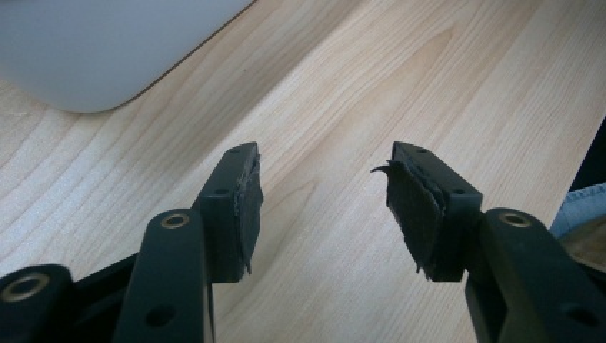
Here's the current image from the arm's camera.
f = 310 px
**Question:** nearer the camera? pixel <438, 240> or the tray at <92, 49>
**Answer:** pixel <438, 240>

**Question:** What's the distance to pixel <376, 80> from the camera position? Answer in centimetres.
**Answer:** 18.5

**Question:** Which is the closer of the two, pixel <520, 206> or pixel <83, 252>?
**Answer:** pixel <83, 252>

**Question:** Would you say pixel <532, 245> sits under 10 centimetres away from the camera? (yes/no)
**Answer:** Yes

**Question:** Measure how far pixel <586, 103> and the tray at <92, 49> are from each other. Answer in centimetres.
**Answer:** 29.4

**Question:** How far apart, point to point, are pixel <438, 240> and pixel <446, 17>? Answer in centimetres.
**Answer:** 18.9

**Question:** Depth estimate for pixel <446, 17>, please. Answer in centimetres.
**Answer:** 20.8

